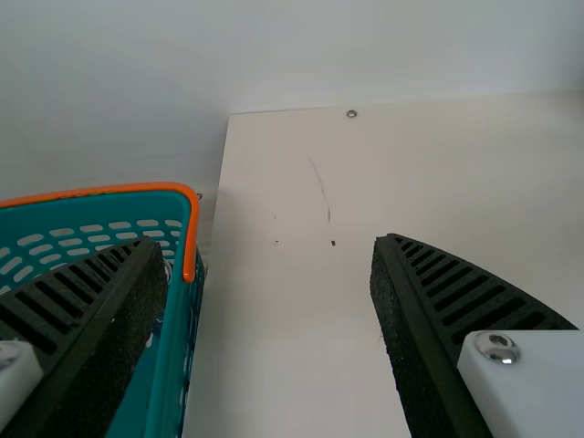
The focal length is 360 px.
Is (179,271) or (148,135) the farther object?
(148,135)

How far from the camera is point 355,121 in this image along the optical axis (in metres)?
0.472

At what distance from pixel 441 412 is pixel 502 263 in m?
0.320

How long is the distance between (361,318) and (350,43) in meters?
0.319

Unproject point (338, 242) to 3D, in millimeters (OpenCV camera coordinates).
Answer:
(48, 29, 362)

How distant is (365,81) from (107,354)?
0.458 meters

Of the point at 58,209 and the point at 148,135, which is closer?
the point at 58,209

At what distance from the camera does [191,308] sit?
0.303 meters

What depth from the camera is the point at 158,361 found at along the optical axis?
0.232 meters

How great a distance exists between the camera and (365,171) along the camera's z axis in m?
0.418

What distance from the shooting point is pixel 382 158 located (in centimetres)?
42.8

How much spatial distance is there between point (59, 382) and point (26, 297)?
30 millimetres

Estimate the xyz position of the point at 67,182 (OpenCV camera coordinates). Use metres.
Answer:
(-0.381, -0.052, 0.601)

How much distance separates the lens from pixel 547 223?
356mm

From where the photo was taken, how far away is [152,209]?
38.7 cm

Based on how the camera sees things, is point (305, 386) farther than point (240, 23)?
No

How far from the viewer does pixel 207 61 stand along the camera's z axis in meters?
0.441

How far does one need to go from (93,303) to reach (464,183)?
1.298 ft

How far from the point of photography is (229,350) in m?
0.306

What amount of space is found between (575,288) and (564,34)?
30.8 centimetres

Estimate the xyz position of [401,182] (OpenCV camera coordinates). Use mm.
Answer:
(124, -36, 403)

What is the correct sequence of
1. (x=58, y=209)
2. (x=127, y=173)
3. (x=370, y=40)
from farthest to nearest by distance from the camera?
(x=127, y=173) > (x=370, y=40) > (x=58, y=209)

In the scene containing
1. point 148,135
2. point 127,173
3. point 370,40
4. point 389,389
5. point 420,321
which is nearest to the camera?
point 420,321
